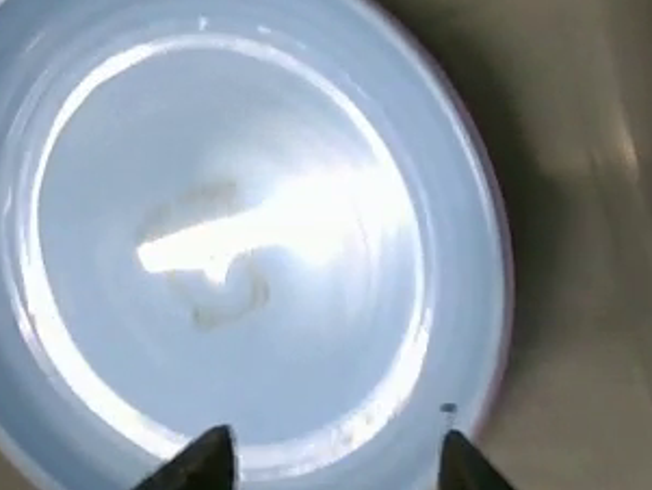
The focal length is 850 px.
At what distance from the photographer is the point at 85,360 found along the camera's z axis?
0.307 meters

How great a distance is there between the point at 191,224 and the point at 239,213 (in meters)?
0.018

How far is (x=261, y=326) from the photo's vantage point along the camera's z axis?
0.916ft

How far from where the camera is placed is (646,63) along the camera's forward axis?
0.776ft

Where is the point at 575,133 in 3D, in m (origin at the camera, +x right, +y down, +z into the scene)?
(0.072, -0.032, 0.246)

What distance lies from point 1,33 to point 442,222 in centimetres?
14.7

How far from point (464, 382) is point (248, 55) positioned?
0.378 feet

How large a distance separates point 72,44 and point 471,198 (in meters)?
0.135

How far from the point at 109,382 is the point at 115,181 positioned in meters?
0.073

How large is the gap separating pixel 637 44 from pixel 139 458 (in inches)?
8.38

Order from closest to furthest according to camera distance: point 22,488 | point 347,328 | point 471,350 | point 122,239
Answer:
point 471,350
point 347,328
point 122,239
point 22,488

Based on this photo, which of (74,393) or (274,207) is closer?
(274,207)

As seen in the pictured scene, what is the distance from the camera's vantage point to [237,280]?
10.99 inches

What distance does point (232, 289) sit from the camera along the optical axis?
0.280 meters

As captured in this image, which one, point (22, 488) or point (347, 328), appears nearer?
point (347, 328)

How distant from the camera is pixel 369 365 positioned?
10.47 inches

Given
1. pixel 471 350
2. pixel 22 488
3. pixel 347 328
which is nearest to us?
pixel 471 350

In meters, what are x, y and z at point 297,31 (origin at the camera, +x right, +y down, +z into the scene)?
(-0.008, -0.059, 0.245)

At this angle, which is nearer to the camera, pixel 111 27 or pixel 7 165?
pixel 111 27

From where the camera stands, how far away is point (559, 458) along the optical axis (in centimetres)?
26.7

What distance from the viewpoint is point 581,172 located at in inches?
9.77

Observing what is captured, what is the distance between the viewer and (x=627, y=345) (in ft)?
0.829

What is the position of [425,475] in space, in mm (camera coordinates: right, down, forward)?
(30, 70, 251)
